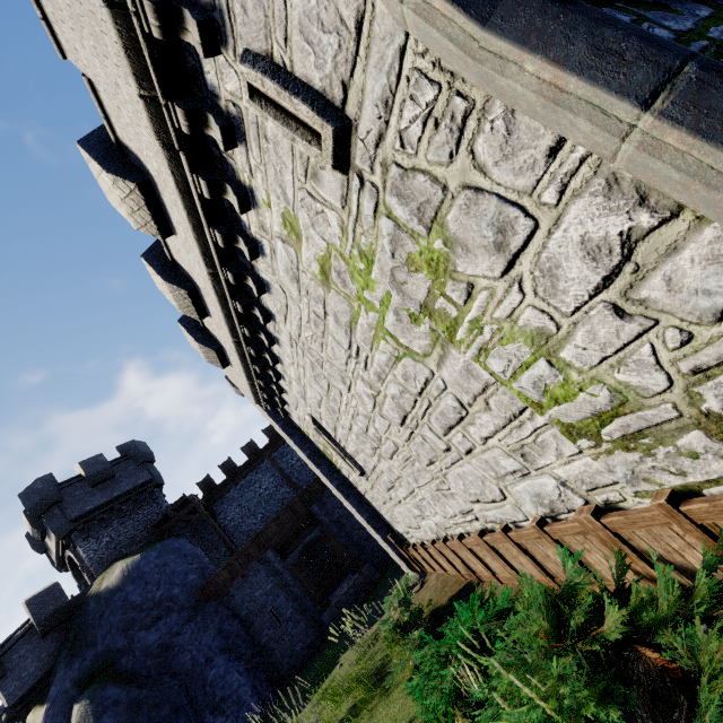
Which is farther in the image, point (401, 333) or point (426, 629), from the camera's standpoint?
point (426, 629)

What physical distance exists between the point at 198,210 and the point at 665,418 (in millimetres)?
6916

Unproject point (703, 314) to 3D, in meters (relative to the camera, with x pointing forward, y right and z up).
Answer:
(2.17, 2.05, 0.28)

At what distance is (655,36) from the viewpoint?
1.70m

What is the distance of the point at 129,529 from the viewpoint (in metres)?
22.1

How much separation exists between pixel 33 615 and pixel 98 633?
3598mm

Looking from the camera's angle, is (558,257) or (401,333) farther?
(401,333)

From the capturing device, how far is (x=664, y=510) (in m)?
3.00

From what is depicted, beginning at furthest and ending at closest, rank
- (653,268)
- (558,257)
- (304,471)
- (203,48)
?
(304,471)
(203,48)
(558,257)
(653,268)

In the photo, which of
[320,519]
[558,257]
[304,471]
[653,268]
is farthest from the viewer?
[304,471]

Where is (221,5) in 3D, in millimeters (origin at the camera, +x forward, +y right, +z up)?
(3477, -1342, 3428)

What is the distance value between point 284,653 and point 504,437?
18213 millimetres

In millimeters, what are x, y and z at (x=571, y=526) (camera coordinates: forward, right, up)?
(4195, 2432, -1921)

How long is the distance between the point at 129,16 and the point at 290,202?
2.52m

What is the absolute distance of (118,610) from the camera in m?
17.1

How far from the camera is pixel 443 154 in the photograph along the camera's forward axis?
9.04 feet

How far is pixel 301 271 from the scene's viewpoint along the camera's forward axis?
5715 millimetres

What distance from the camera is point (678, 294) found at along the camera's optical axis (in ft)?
7.23

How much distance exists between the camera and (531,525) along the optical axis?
4777 mm

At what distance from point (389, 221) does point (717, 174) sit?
2450mm

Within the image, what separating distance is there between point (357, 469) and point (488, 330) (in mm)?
7740

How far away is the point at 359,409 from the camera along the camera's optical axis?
298 inches

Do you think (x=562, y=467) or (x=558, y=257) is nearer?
(x=558, y=257)
